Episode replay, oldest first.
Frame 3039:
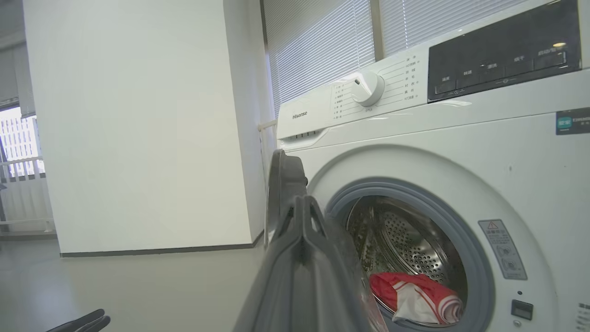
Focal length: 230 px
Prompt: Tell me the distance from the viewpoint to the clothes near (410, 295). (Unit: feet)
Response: About 1.5 feet.

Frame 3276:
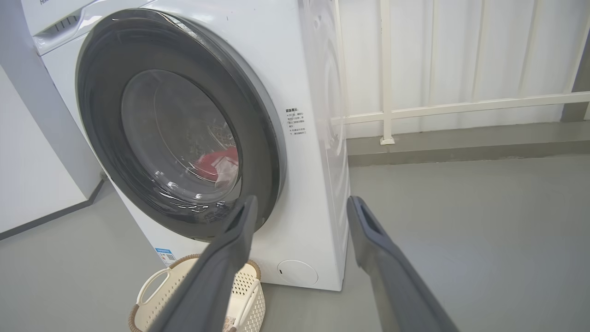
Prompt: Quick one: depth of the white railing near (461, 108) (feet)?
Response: About 3.2 feet.

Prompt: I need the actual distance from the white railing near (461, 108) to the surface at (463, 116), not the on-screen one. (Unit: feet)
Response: About 0.3 feet.

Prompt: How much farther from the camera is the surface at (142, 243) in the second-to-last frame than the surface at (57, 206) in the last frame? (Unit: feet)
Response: 1.1 feet.

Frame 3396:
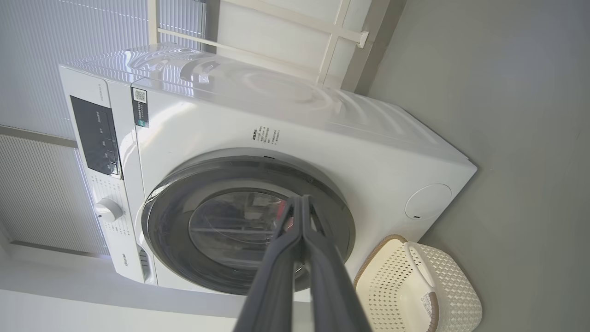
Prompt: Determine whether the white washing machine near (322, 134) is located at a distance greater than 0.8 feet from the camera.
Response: Yes.

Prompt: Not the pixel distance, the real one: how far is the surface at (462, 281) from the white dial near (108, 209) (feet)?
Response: About 2.3 feet.

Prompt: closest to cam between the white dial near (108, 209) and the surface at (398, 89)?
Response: The white dial near (108, 209).

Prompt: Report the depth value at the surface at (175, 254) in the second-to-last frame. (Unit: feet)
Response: About 2.1 feet.

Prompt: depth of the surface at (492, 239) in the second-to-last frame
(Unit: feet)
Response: About 2.0 feet.

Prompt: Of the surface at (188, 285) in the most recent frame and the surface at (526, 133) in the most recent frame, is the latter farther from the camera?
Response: No.

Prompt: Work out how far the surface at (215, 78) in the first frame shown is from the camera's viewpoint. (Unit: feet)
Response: About 4.5 feet.

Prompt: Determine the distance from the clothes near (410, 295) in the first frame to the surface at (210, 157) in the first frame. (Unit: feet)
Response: About 4.2 feet.

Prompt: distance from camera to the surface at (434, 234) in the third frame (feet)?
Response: About 1.7 feet.

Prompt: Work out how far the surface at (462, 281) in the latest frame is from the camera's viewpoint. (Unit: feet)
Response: About 1.3 feet.

